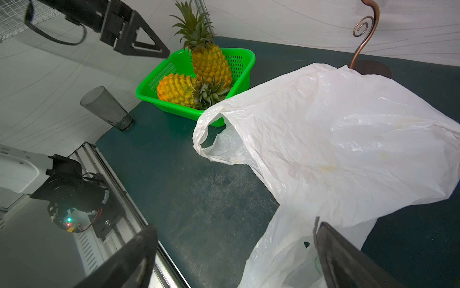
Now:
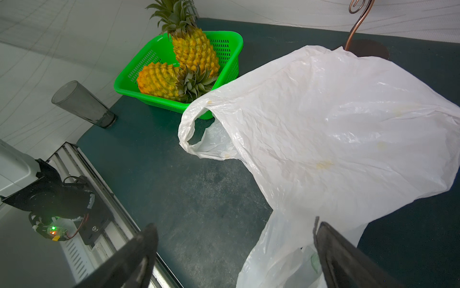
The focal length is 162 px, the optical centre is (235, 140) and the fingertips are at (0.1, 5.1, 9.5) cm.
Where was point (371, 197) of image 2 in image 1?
[372, 198]
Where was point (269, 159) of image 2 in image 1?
[277, 160]
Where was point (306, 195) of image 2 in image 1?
[311, 192]
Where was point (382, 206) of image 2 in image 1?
[382, 206]
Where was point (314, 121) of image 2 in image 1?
[319, 130]
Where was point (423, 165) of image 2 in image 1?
[422, 173]
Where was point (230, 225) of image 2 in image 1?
[237, 226]
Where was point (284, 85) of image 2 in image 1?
[292, 96]
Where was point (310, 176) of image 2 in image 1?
[314, 176]
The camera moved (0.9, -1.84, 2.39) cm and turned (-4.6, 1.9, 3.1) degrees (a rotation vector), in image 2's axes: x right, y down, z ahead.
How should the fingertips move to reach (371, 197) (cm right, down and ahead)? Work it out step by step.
Same point in image 1: (372, 198)
Lens distortion: small
Corrected for the turn = (372, 198) rotated by (4.6, -1.9, -3.1) degrees = (363, 175)
Shift in y = 175 − 197 = -22 px
Pixels from centre = 175 − 140 = 35 px
Depth = (focal length × move down − pixels from centre × move ahead) ÷ shift = (162 × (-1.84) − 35 × 2.39) ÷ (-22) = (-298.08 − 83.65) ÷ (-22) = -381.73 ÷ (-22) = 17.4 cm
Right of the camera ≈ 14.7 cm
Down from the camera ≈ 5.7 cm
From the fingertips = (right, down, depth) − fingertips = (14.7, 5.7, 17.4) − (0.1, 5.1, 9.5) = (14.6, 0.6, 7.9) cm
Between the fingers? no
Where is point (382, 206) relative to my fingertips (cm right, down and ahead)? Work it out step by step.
Same point in image 1: (382, 206)
Lens distortion: small
Corrected for the turn = (382, 206) rotated by (4.6, -1.9, -3.1) degrees = (372, 182)
Shift in y = 182 − 206 = -24 px
Pixels from centre = 182 − 140 = 42 px
Depth = (focal length × move down − pixels from centre × move ahead) ÷ shift = (162 × (-1.84) − 42 × 2.39) ÷ (-24) = (-298.08 − 100.38) ÷ (-24) = -398.46 ÷ (-24) = 16.6 cm
Right of the camera ≈ 15.1 cm
Down from the camera ≈ 6.3 cm
From the fingertips = (right, down, depth) − fingertips = (15.1, 6.3, 16.6) − (0.1, 5.1, 9.5) = (15.0, 1.2, 7.1) cm
Between the fingers? no
